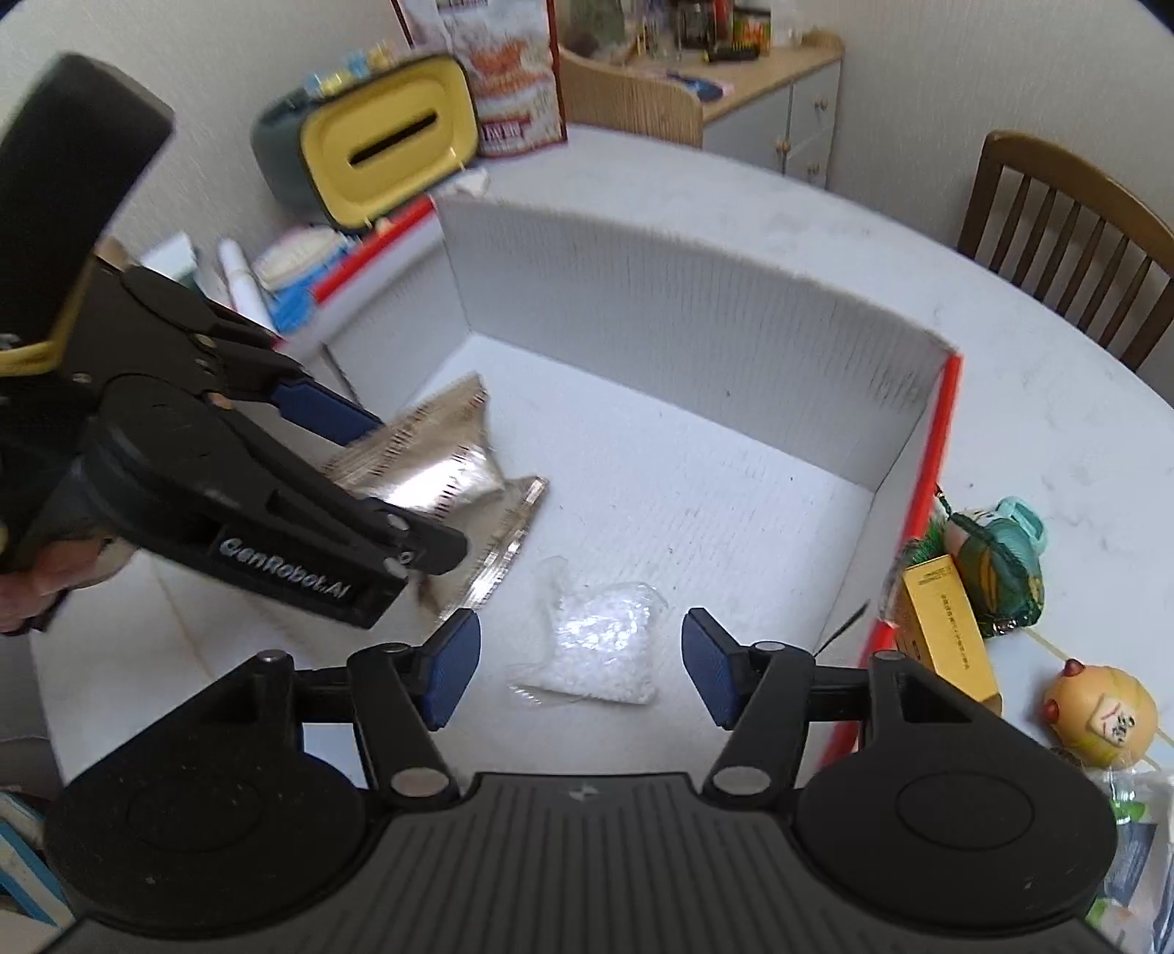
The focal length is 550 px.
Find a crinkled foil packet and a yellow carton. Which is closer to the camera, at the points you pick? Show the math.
Crinkled foil packet: pixel (430, 461), depth ≈ 24.0 cm
Yellow carton: pixel (935, 617), depth ≈ 19.8 cm
Comparison: 19.8 < 24.0
Closer to the camera: yellow carton
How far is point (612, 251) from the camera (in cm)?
24.6
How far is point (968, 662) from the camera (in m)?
0.185
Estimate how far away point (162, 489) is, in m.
0.083
